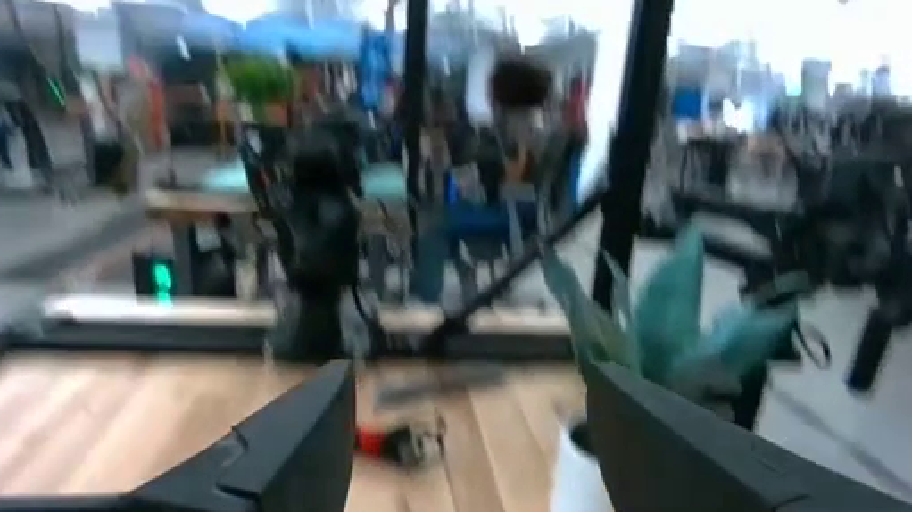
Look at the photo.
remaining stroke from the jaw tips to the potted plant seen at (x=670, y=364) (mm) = 287
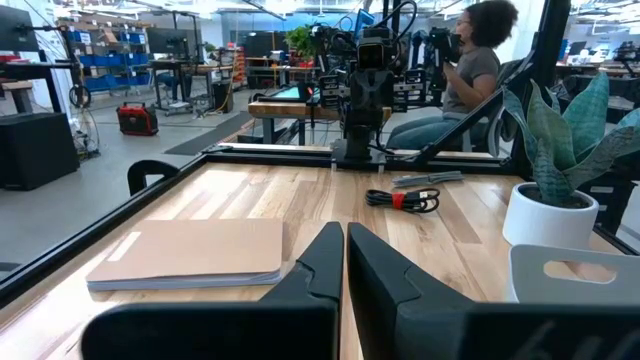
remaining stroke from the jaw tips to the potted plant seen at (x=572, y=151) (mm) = 282
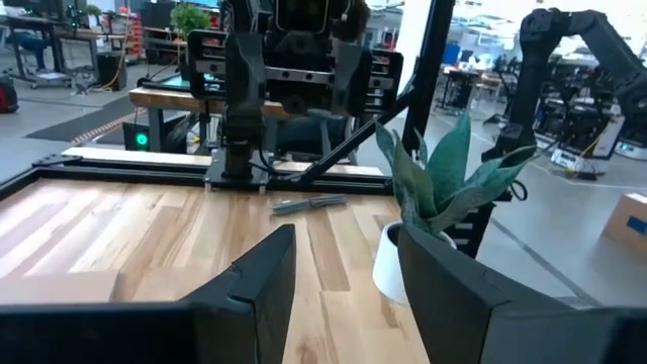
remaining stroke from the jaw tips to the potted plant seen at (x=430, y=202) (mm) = 257
